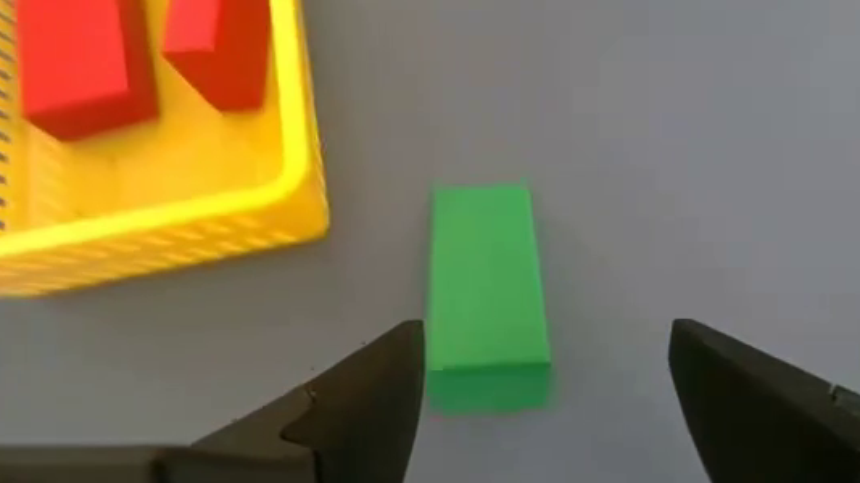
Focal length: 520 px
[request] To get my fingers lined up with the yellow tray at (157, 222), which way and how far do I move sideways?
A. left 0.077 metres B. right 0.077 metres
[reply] A.
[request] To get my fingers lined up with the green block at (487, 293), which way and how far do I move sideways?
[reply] left 0.013 metres
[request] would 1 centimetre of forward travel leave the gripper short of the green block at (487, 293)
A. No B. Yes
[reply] B.
